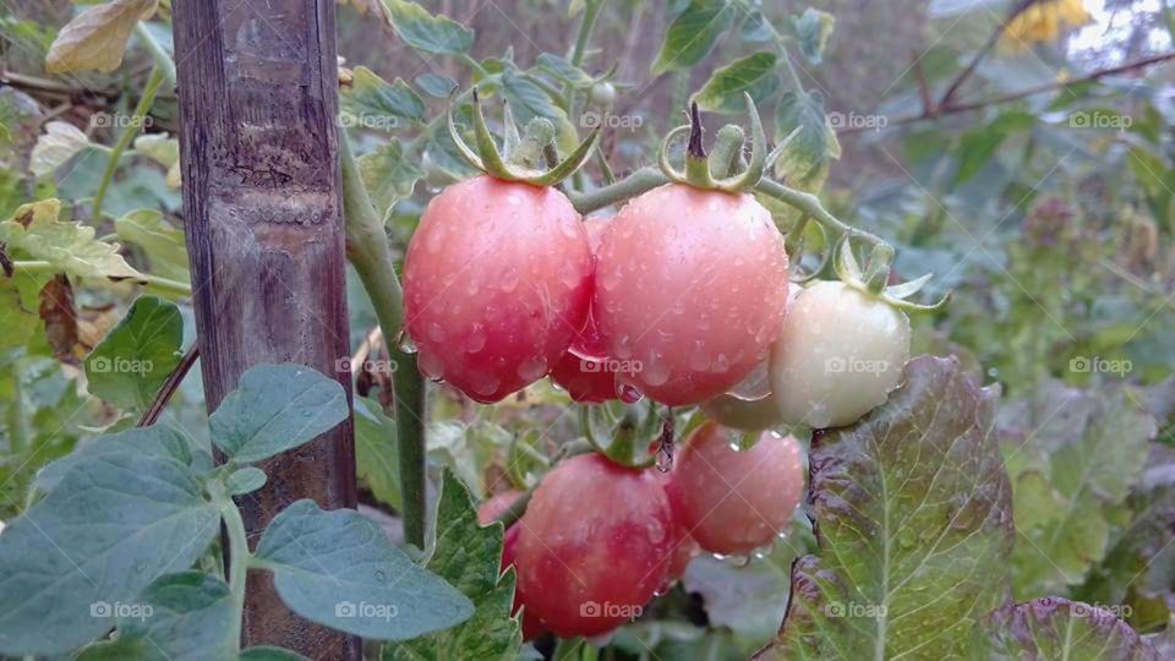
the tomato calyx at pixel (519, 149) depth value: 34.7 centimetres.
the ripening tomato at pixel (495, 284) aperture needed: 4.3 centimetres.
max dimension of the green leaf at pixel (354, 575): 4.3 centimetres.
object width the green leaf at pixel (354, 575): 2.2 centimetres.
